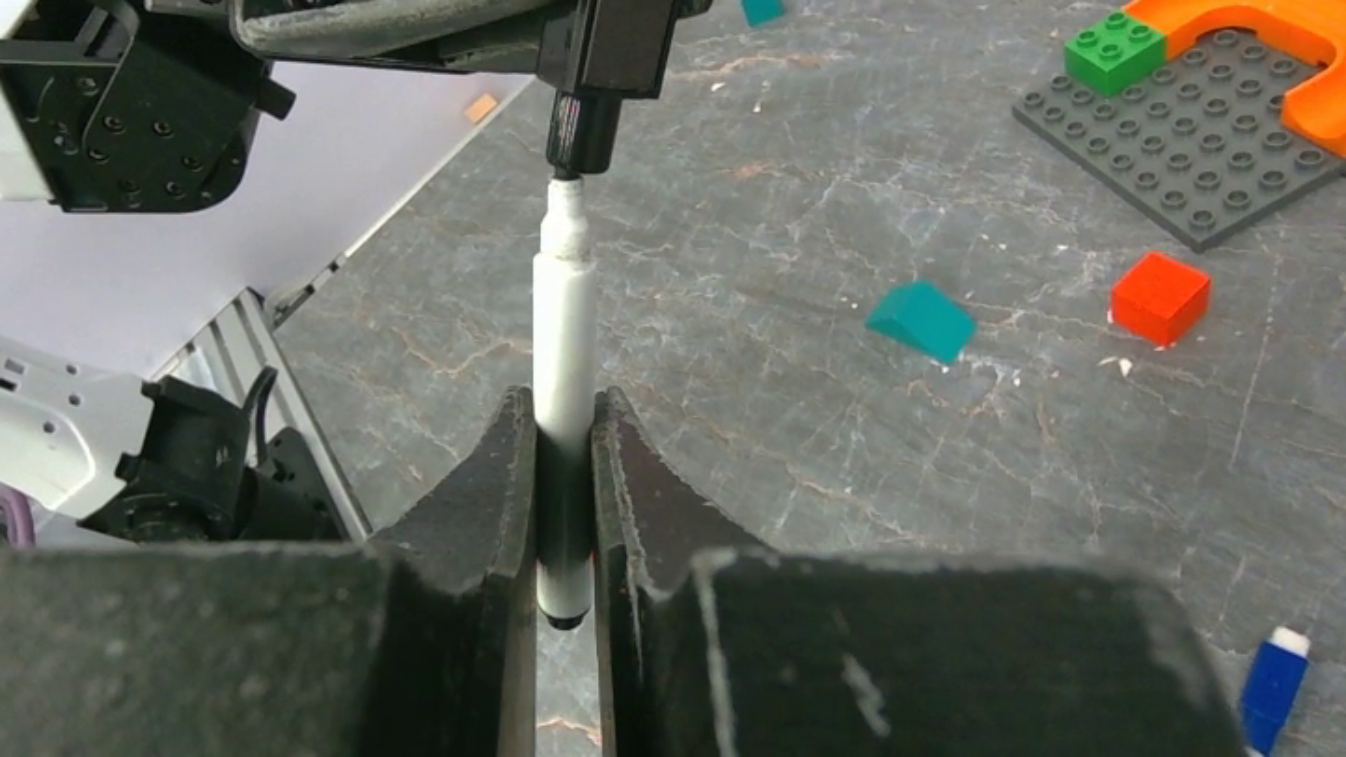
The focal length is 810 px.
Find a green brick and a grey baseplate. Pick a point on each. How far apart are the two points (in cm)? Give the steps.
Green brick: at (1117, 49), depth ≈ 39.7 cm
Grey baseplate: at (1188, 142), depth ≈ 37.7 cm
Difference in the image plane ≈ 5.4 cm
Depth difference = 39.7 - 37.7 = 2.0 cm
Total distance = √(difference in the image plane² + depth difference²) = √(5.4² + 2.0²) = 5.8 cm
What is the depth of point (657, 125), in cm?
59.4
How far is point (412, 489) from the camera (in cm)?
50.8
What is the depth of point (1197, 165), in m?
0.369
